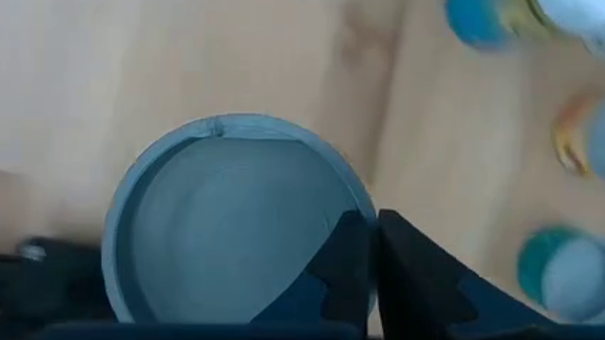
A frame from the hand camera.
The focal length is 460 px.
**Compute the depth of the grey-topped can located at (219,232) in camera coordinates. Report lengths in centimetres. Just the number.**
11.9

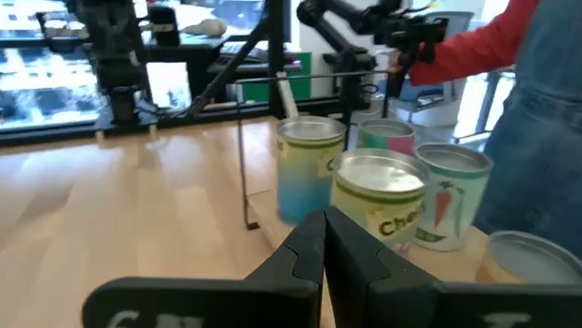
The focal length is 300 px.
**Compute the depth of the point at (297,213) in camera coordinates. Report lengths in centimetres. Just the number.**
29.9

